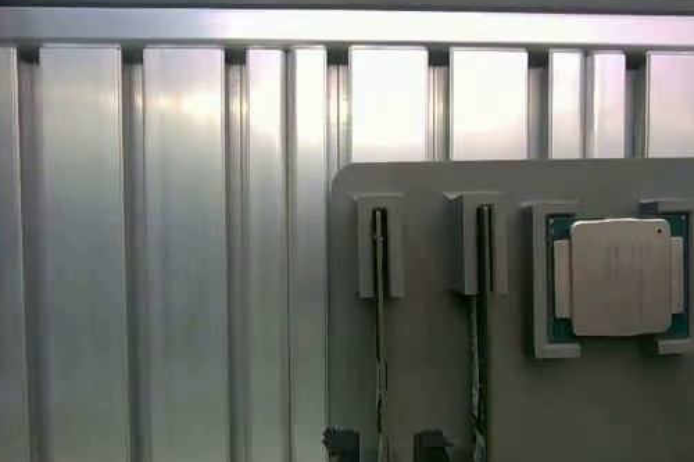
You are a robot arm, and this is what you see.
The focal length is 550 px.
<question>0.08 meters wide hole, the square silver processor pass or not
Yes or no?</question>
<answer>Yes.</answer>
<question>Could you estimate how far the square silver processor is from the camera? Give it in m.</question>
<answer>0.199 meters.</answer>
